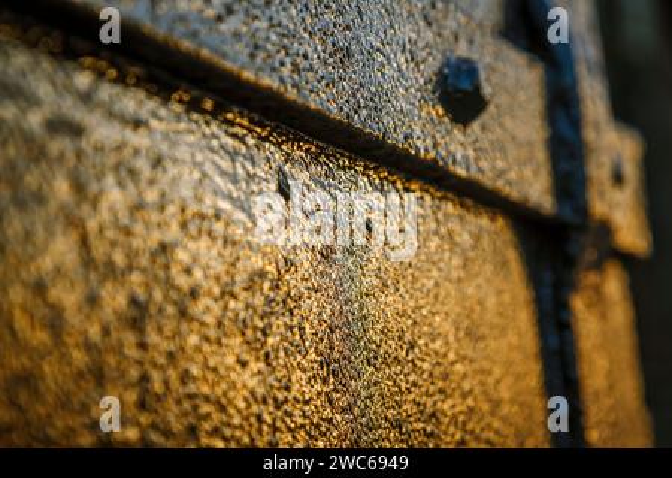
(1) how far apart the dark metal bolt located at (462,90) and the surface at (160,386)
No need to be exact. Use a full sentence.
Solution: As the crow flies, the dark metal bolt located at (462,90) to the surface at (160,386) is 0.16m.
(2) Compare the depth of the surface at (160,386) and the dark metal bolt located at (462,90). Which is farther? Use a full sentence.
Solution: In this photo, of the surface at (160,386) and the dark metal bolt located at (462,90), the more distant one is the dark metal bolt located at (462,90).
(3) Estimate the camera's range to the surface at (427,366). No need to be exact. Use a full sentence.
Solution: The surface at (427,366) lies at roughly 0.28m from the camera.
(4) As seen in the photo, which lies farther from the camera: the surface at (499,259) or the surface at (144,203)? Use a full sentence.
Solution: Out of the surface at (499,259) and the surface at (144,203), the one further from the camera is the surface at (499,259).
